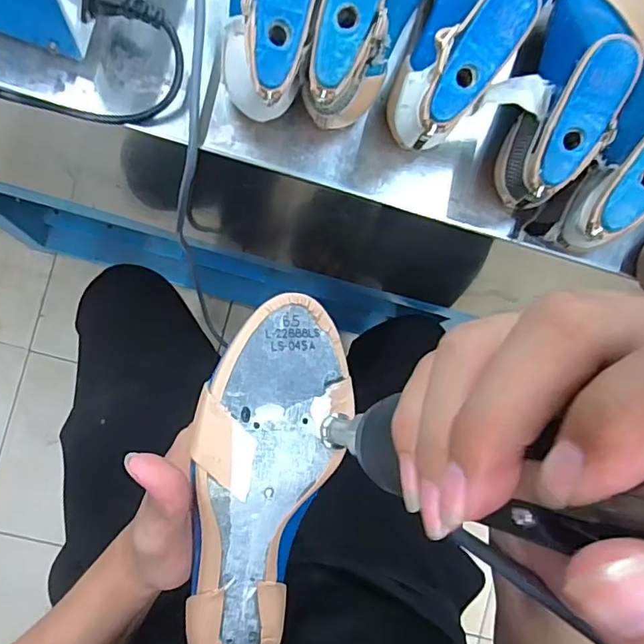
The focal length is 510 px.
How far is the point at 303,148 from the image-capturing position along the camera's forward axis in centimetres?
45.6

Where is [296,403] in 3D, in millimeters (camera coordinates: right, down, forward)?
(-14, 44, 264)

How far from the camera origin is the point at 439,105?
1.249 ft

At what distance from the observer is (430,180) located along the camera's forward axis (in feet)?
1.517

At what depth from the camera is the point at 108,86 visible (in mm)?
432

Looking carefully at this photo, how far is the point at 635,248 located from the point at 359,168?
0.265m

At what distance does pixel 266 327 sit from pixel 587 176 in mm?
307

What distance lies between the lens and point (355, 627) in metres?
0.344

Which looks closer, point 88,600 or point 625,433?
point 625,433

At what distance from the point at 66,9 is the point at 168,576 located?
1.258 ft

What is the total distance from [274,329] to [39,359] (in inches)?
41.88

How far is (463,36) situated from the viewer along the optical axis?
1.233ft

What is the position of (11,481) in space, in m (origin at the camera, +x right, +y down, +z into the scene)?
(-0.707, 0.364, 1.082)

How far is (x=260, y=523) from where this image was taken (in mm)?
258

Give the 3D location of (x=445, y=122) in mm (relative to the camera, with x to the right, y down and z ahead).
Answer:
(84, -135, 383)

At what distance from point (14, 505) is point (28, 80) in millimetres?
1016

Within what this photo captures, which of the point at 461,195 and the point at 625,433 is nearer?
the point at 625,433

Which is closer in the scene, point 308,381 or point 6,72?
point 308,381

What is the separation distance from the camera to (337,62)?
1.197 ft

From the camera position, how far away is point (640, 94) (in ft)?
1.543

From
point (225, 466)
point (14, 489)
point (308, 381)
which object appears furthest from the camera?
point (14, 489)

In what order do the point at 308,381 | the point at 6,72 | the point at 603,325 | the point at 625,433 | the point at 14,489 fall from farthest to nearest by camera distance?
the point at 14,489, the point at 6,72, the point at 308,381, the point at 603,325, the point at 625,433
